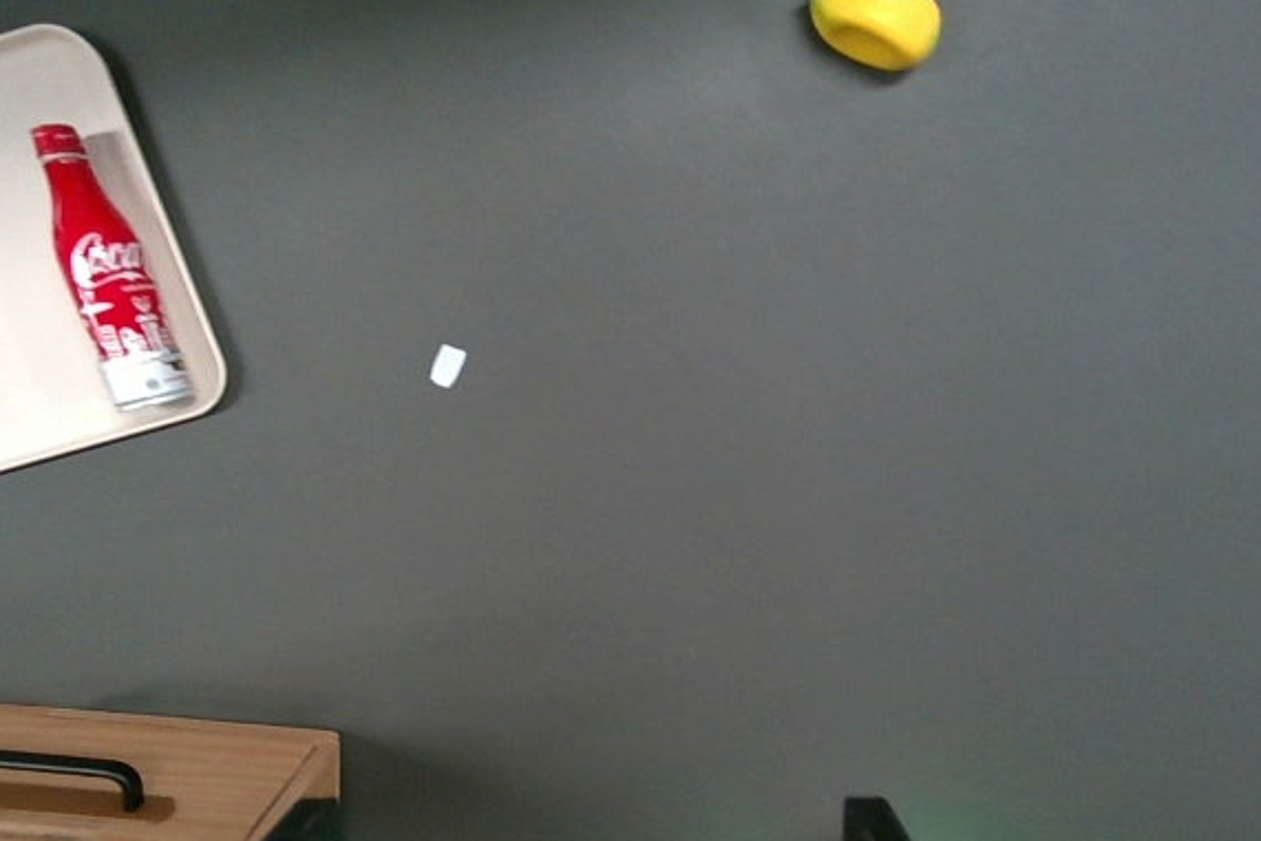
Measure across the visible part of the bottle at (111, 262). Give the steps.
Real span ≈ 5.1 cm
Edges: (67, 279), (141, 251)
Span in the image = √((141 - 67)² + (279 - 251)²) = 79 px
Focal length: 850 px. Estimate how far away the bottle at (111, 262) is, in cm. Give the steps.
Distance = focal length · real span / span in the image = 850 · 5.1 / 79 = 54.9 cm
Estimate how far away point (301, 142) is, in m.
0.59
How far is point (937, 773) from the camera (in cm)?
72.5
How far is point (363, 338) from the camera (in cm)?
62.6
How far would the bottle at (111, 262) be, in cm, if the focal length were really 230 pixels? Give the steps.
Distance = focal length · real span / span in the image = 230 · 5.1 / 79 = 14.8 cm
